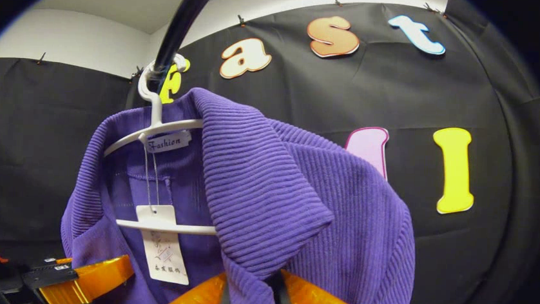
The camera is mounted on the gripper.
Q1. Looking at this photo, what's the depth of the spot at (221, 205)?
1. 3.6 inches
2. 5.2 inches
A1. 1.

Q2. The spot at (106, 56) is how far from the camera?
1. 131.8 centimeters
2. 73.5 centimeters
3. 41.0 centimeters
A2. 1.

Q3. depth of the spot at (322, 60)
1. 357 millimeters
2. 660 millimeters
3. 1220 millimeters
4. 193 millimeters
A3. 2.

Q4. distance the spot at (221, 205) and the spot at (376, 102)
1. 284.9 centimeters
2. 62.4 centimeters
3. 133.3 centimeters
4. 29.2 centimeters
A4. 2.

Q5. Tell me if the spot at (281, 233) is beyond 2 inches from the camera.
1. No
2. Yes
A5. 2.

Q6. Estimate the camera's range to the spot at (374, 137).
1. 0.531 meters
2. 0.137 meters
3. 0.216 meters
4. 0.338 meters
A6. 1.

